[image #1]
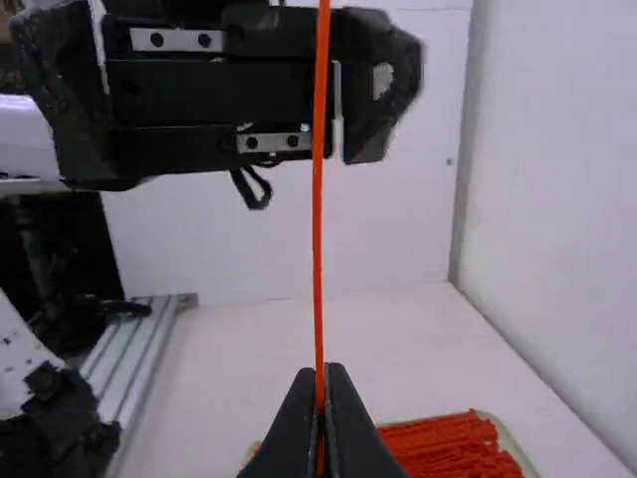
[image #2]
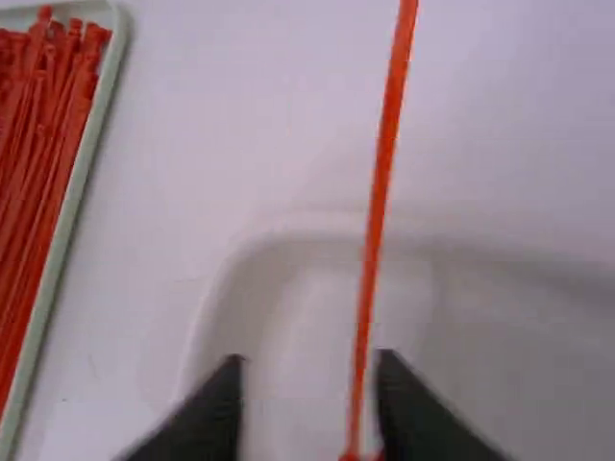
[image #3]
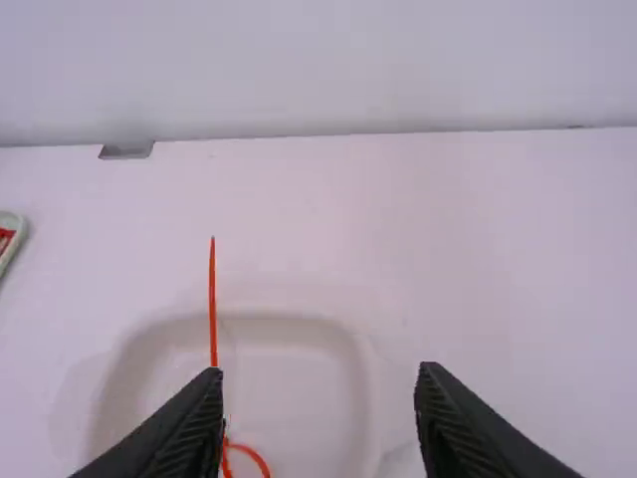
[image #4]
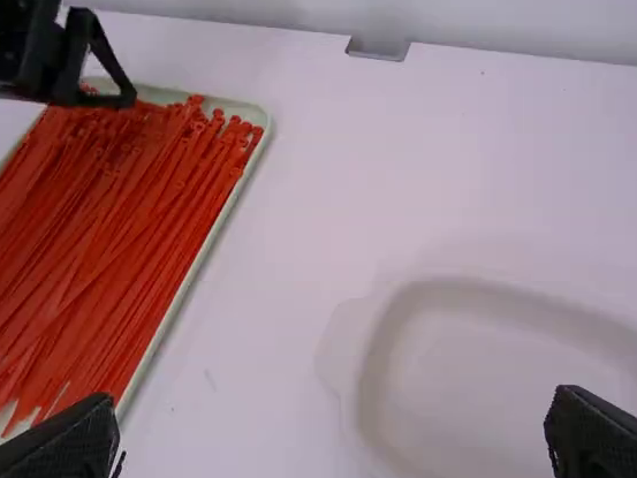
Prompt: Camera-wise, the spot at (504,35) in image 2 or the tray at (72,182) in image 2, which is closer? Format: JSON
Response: {"answer": "spot at (504,35) in image 2"}

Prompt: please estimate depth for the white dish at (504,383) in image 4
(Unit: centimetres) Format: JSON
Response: {"answer_cm": 29.2}

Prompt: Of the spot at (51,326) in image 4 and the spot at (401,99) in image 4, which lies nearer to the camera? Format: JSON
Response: {"answer": "spot at (51,326) in image 4"}

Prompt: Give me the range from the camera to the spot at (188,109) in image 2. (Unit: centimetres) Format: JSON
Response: {"answer_cm": 24.0}

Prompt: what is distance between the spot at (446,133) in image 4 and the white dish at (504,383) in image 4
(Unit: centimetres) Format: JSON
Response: {"answer_cm": 22.0}

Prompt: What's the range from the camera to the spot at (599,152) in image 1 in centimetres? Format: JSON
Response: {"answer_cm": 54.0}

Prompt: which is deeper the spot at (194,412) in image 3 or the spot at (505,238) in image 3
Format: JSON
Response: {"answer": "spot at (505,238) in image 3"}

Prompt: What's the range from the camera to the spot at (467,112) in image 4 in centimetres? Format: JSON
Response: {"answer_cm": 41.3}

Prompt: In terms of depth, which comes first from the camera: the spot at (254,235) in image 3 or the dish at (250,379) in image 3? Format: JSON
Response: {"answer": "dish at (250,379) in image 3"}

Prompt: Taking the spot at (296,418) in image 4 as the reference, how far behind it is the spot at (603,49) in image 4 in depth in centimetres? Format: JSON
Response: {"answer_cm": 11.5}

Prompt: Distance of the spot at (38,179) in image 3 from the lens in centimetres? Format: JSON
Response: {"answer_cm": 46.1}

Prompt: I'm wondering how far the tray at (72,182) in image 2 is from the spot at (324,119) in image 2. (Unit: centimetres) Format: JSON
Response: {"answer_cm": 18.3}

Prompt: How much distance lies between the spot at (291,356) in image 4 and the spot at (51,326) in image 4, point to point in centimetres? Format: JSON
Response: {"answer_cm": 20.0}

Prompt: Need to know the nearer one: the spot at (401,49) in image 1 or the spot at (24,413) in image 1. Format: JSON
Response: {"answer": "spot at (401,49) in image 1"}

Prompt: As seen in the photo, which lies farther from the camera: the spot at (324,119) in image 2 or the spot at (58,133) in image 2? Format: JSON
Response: {"answer": "spot at (58,133) in image 2"}

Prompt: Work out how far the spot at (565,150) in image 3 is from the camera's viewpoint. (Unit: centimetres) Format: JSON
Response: {"answer_cm": 46.7}

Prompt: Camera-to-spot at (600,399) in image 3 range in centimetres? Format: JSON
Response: {"answer_cm": 29.0}

